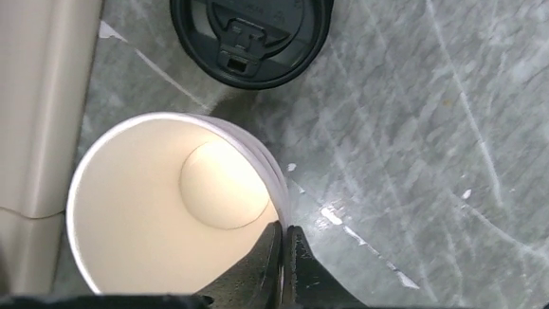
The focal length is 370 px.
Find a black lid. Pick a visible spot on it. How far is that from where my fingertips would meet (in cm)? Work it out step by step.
Where the fingertips would meet: pixel (287, 232), depth ≈ 14.9 cm
Black lid: pixel (251, 17), depth ≈ 22.5 cm
Ahead = object depth - fingertip depth = 22.5 - 14.9 = 7.6 cm
Right of the fingertips ≈ -2.5 cm
Down from the fingertips ≈ -12.2 cm
Straight-line distance = √(ahead² + right² + down²) = √(7.6² + (-2.5)² + (-12.2)²) = 14.6 cm
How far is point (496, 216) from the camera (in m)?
0.304
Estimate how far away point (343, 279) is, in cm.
31.1
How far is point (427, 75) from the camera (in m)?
0.273
